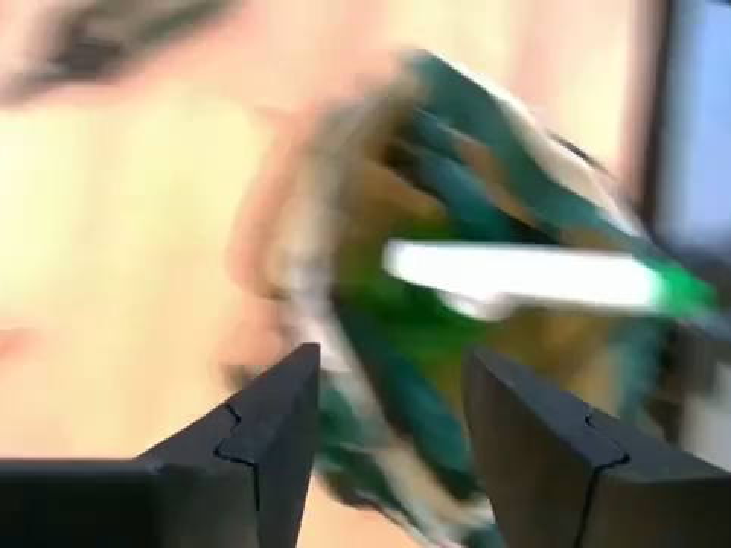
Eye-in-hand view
The surface at (92,31) to the surface at (58,320), how far? 177 millimeters
whether the surface at (92,31) is farther from the viewer than the surface at (555,497)
True or false? true
depth of the surface at (678,376) 282 millimeters
At what distance from the camera does the surface at (288,64) appear? 312 millimeters
Compute the depth of the surface at (573,139) in camera coordinates. 336 millimeters
Quick one: depth of the surface at (58,320)? 281 millimeters
camera to the surface at (197,206) distance pls 298 millimeters
